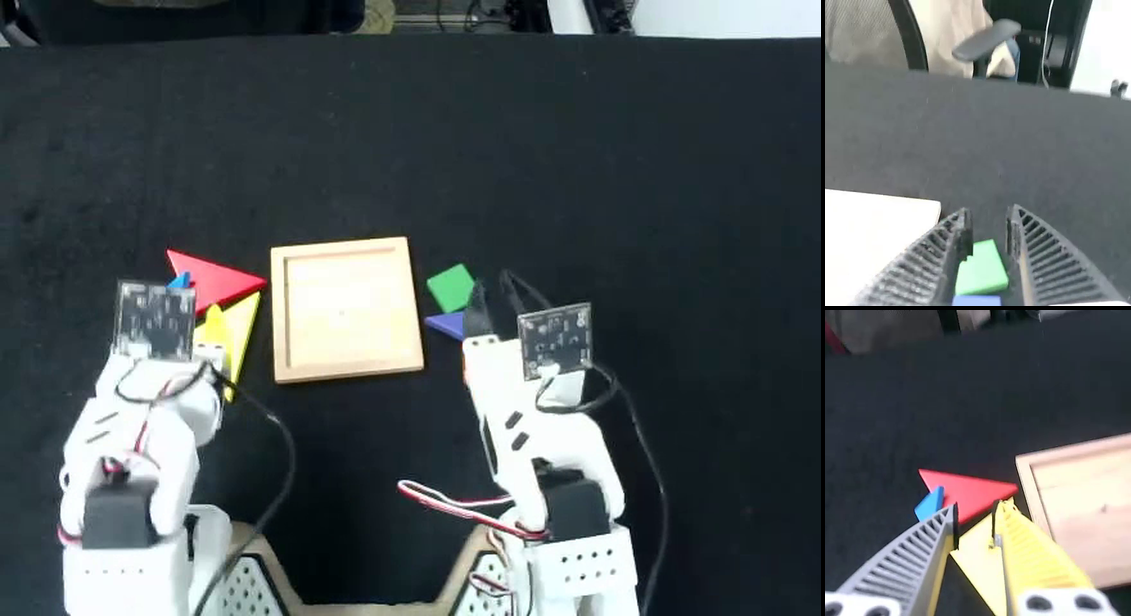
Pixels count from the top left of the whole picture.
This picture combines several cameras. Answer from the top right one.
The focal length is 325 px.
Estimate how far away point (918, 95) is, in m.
0.385
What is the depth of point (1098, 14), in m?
1.135
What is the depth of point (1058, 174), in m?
0.301
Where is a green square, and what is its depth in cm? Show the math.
Position in the image: (981, 269)
Edge pixels: (982, 240), (982, 293)
Apparent span = 293 − 240 = 53 px
True span ≈ 3.6 cm
Distance = focal length × true span / apparent span = 325 × 3.6 / 53 = 22.1 cm
